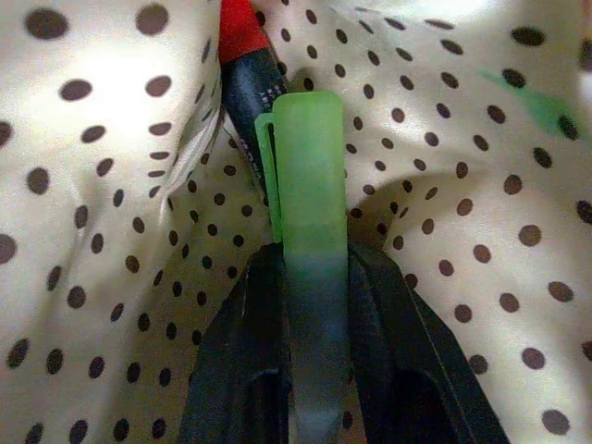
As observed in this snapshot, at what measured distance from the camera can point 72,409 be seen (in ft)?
0.266

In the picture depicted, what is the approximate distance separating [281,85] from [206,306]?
0.223 ft

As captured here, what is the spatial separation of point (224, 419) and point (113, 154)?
0.196 ft

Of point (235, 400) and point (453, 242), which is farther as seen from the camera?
point (453, 242)

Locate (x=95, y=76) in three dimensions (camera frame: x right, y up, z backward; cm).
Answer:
(-3.5, 2.6, -6.5)

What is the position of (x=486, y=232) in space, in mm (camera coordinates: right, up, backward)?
(48, -3, -89)

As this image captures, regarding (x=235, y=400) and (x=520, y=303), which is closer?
(x=235, y=400)

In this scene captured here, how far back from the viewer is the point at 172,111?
8.2 cm

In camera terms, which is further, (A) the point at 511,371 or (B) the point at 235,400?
(A) the point at 511,371

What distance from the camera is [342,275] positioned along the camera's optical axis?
87 mm

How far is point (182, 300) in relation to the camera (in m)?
0.107

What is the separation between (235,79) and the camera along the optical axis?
9.8cm

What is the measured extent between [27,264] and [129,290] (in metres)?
0.024

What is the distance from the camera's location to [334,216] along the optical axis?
0.084m

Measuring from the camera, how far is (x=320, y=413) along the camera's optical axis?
96mm

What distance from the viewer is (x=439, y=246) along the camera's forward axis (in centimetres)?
9.6

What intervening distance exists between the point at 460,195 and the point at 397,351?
0.051 metres

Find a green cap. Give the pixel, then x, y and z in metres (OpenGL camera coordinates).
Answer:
[311, 176], at (0.004, 0.010, -0.082)
